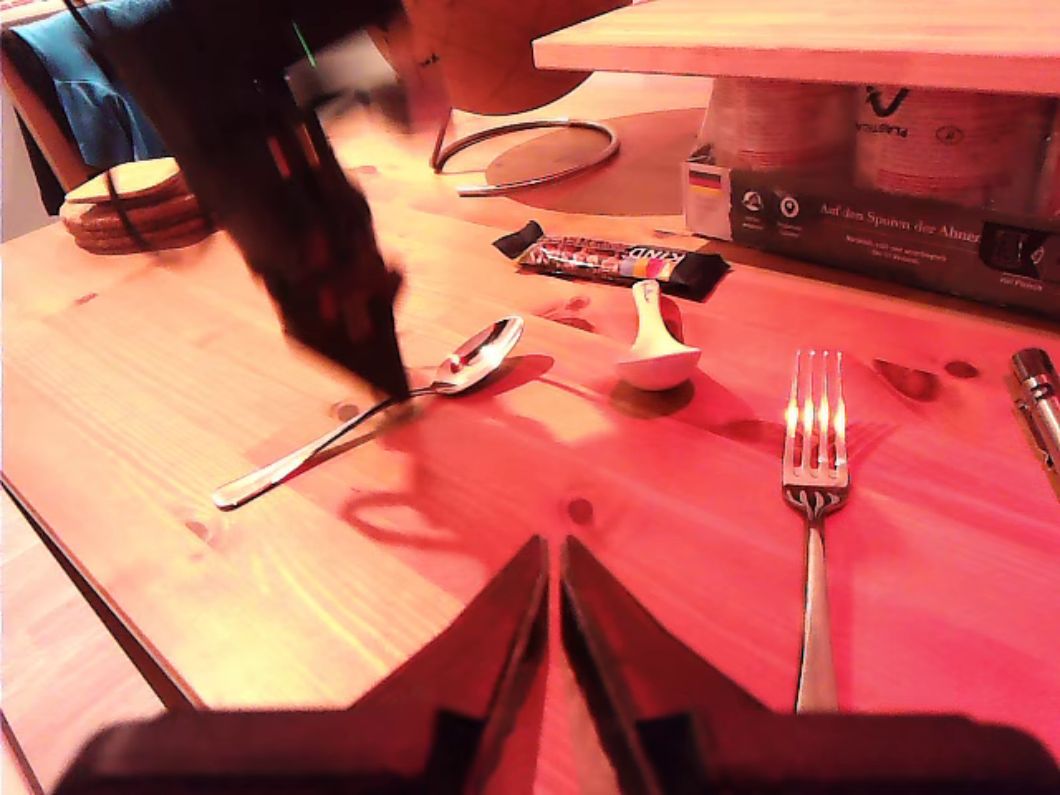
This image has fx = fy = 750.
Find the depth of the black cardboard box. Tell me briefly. Maybe 410 millimeters.
